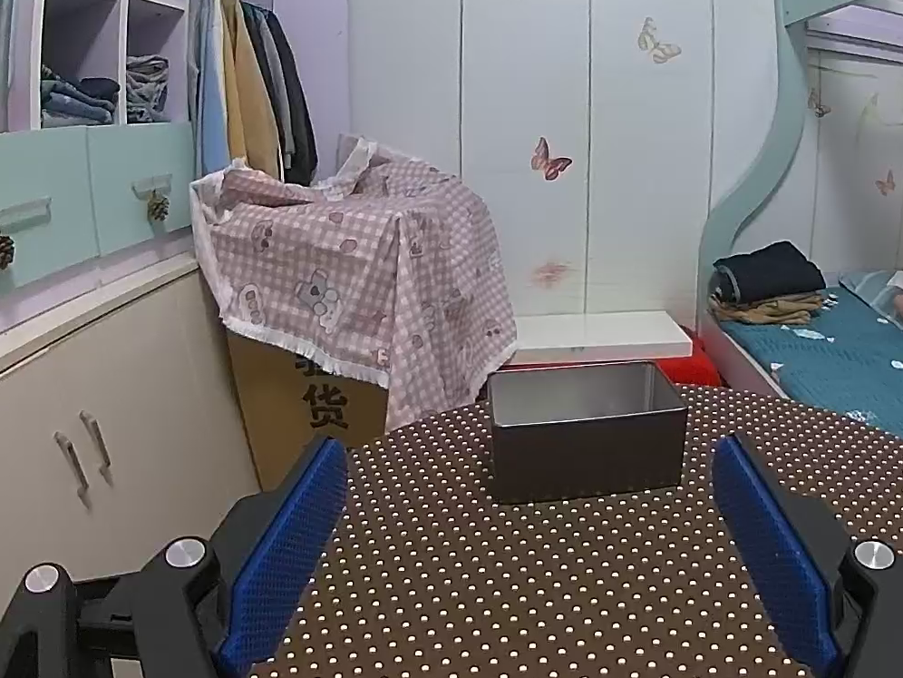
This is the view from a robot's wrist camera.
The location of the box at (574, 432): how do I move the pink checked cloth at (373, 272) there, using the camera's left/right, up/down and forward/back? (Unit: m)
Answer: 0.323 right, then 0.136 down, then 0.611 back
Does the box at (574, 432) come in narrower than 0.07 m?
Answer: No
